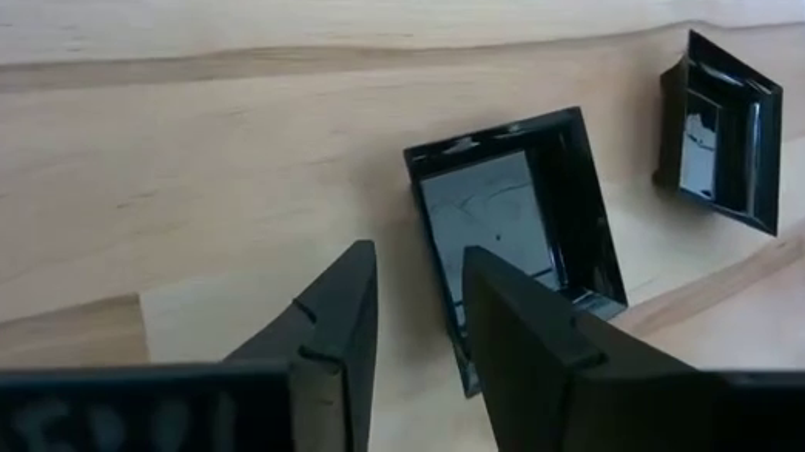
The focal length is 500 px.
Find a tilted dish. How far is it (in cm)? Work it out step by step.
Pixel: (719, 130)
Opposite edges: (715, 209), (725, 51)
Apparent size = sqrt((725 - 715)**2 + (209 - 51)**2) = 158 px
Real size ~ 5.9 cm
Depth = focal length * real size / apparent size = 500 * 5.9 / 158 = 18.7 cm
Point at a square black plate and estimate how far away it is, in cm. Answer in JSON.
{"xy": [515, 230], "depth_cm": 14.8}
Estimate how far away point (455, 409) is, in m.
0.137
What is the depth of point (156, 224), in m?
0.110
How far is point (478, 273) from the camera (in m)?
0.091
